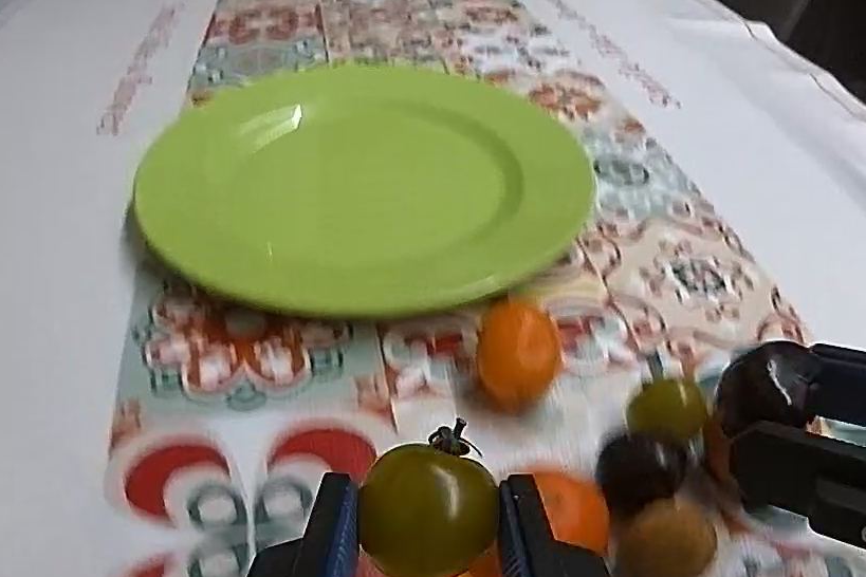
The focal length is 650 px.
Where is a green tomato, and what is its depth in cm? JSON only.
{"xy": [425, 504], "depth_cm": 12.0}
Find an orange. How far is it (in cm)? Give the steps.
Pixel: (519, 356)
Edge pixels: (519, 301), (519, 410)
Size in the image = 410 - 301 = 109 px
True size: about 3.6 cm
Depth = focal length * true size / size in the image = 650 * 3.6 / 109 = 21.5 cm
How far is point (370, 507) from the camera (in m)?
0.12
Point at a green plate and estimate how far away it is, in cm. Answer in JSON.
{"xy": [355, 189], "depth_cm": 30.7}
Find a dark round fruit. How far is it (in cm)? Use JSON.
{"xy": [643, 466], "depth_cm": 18.5}
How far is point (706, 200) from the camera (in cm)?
33.4
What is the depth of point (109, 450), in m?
0.20
